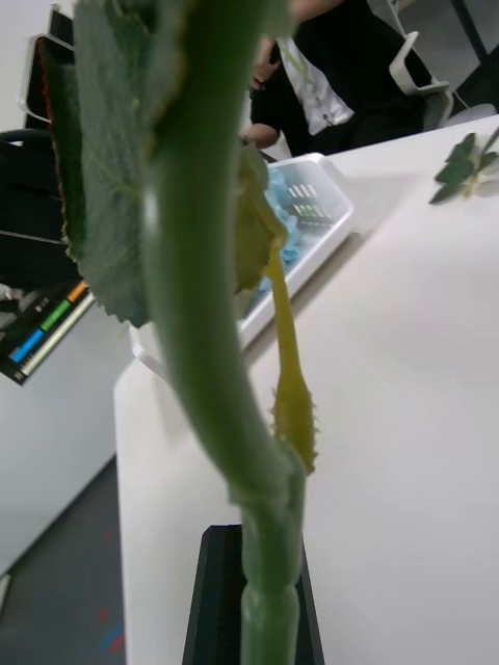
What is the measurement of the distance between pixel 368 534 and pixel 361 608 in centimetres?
4.5

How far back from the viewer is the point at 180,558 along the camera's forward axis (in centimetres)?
40.5

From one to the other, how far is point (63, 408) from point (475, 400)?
2435 millimetres

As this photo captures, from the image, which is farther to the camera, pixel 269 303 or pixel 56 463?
pixel 56 463

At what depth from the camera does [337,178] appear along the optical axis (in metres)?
0.542

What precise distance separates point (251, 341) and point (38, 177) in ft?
1.373

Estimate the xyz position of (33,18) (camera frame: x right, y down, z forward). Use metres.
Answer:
(-0.919, -1.382, 1.769)

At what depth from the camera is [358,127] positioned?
135.4cm

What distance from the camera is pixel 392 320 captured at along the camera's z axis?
1.347 feet

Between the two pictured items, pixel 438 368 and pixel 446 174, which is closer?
pixel 438 368

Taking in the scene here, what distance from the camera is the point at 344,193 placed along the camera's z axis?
21.37 inches

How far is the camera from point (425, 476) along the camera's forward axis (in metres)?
0.280

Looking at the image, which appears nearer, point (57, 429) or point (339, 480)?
point (339, 480)

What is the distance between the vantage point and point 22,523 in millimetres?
2501

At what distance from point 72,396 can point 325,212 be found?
7.035 ft

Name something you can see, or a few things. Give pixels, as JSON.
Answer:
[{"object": "stem", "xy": [207, 313]}]

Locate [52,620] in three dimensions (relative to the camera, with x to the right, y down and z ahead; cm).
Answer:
(-90.4, 135.5, 190.6)

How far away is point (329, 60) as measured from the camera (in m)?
1.345
